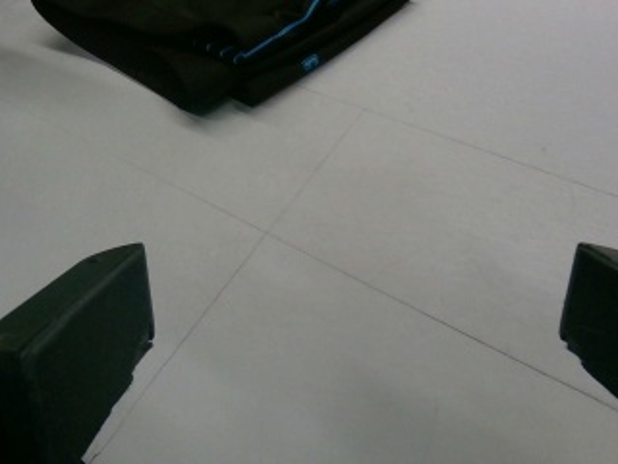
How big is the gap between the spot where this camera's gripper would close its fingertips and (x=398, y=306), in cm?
6.8

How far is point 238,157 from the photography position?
0.221 meters

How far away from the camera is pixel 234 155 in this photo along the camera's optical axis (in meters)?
0.222

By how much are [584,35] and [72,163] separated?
31.1cm

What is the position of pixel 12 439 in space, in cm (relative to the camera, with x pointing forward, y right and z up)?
(5.7, -4.0, -2.8)

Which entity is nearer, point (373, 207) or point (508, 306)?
point (508, 306)

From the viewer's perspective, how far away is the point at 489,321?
0.536ft

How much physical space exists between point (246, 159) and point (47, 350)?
170mm

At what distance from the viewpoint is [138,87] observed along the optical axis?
0.260 metres

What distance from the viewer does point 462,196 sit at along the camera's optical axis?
0.196 metres

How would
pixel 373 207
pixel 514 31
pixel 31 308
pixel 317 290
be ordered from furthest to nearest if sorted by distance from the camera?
pixel 514 31 → pixel 373 207 → pixel 317 290 → pixel 31 308

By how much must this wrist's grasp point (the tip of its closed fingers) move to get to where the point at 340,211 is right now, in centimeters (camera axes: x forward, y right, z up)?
(8.5, 0.4, 1.6)

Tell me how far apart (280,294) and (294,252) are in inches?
0.83

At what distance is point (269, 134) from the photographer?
228 millimetres

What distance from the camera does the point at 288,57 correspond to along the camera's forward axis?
0.233 metres

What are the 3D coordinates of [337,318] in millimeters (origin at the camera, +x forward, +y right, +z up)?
(170, 11, -35)

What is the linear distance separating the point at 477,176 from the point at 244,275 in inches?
4.74

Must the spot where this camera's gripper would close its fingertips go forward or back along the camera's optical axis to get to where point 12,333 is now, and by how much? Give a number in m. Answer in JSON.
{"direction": "back", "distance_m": 0.054}

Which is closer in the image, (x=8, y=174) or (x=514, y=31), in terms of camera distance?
(x=8, y=174)

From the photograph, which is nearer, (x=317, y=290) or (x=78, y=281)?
(x=78, y=281)

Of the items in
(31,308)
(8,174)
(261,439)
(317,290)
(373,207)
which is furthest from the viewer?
(8,174)

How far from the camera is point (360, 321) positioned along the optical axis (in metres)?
0.168

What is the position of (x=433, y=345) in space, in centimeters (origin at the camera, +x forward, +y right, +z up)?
(16.0, 4.8, -4.3)

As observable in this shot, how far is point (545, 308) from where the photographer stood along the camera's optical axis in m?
0.164

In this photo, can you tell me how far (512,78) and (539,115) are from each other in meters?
0.032

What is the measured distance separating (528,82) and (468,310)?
0.148 m

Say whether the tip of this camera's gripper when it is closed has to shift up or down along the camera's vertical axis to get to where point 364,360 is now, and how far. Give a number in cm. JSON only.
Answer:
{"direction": "down", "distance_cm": 4.3}
